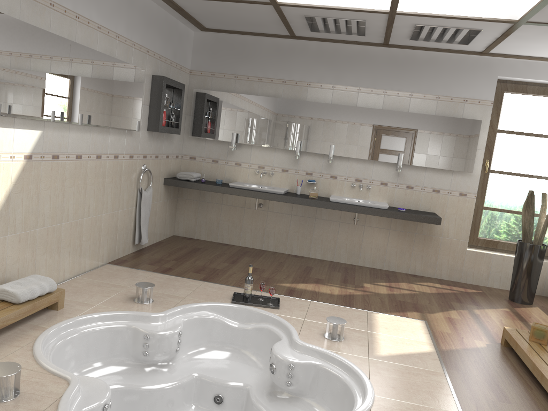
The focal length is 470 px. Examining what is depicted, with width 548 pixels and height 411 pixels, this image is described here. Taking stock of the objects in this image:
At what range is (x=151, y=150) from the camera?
5208 millimetres

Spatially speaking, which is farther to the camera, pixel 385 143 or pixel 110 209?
pixel 385 143

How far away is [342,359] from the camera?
3075mm

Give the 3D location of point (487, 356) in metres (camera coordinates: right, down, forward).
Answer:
(1.57, 1.11, 3.48)

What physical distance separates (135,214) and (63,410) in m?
3.05

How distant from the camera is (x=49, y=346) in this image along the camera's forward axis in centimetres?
290

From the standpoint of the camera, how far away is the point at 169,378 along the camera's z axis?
11.1ft

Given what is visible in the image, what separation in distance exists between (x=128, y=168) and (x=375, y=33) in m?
2.89

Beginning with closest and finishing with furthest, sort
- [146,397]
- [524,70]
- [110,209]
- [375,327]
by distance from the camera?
[146,397], [375,327], [110,209], [524,70]

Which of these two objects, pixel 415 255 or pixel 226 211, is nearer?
pixel 415 255

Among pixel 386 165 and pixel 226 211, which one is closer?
pixel 386 165

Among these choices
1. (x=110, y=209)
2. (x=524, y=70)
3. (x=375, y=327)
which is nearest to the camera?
(x=375, y=327)

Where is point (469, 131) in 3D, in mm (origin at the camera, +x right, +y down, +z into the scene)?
(2212, -835, 5383)

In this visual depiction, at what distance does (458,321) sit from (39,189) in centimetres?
362

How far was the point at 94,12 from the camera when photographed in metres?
3.83

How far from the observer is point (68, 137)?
3.73 m

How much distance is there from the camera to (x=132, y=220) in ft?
16.5

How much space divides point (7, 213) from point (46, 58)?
3.55 feet

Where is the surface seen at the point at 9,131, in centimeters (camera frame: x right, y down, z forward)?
(-173, -48, 310)

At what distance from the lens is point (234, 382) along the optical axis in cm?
344

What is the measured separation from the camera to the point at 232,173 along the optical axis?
6.02 meters

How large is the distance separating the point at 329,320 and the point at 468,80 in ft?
11.5

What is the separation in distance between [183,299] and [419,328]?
1.95 metres
